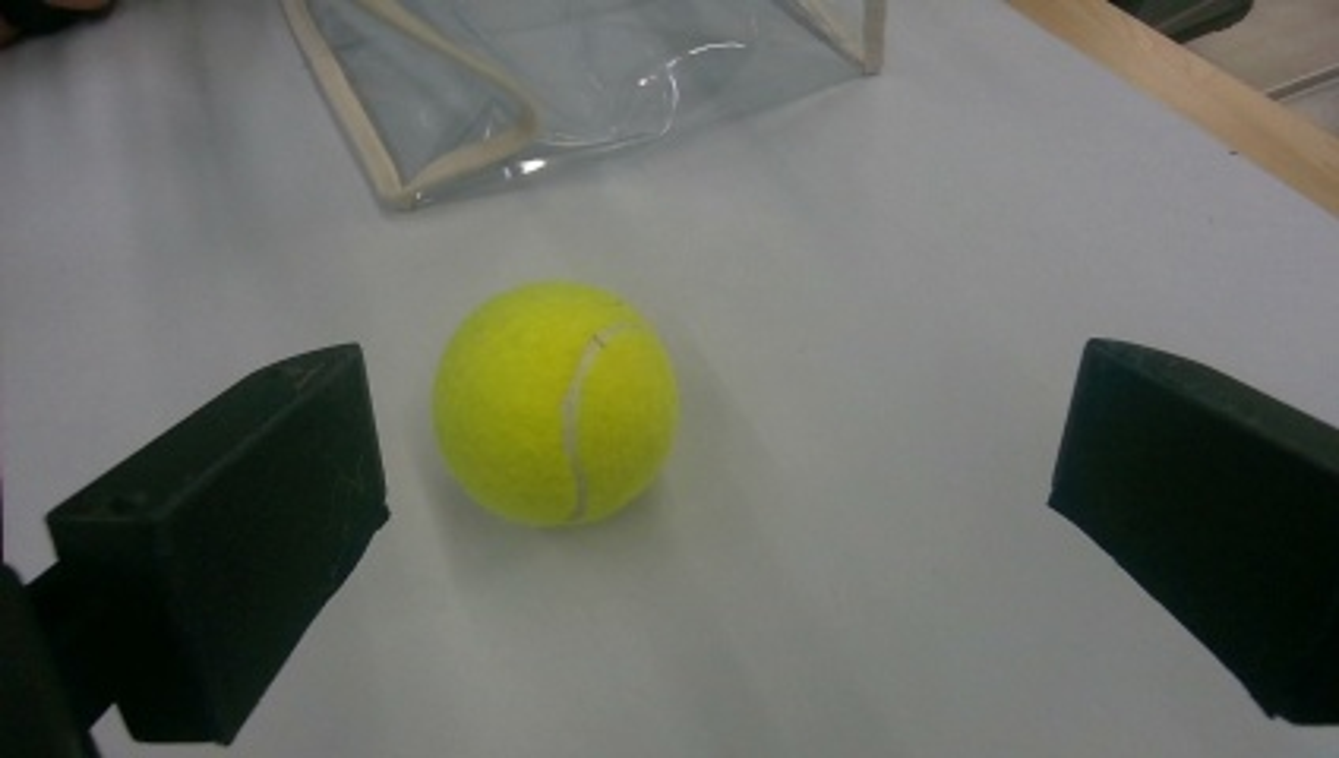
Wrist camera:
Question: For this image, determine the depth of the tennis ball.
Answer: About 160 millimetres

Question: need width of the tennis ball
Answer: About 61 millimetres

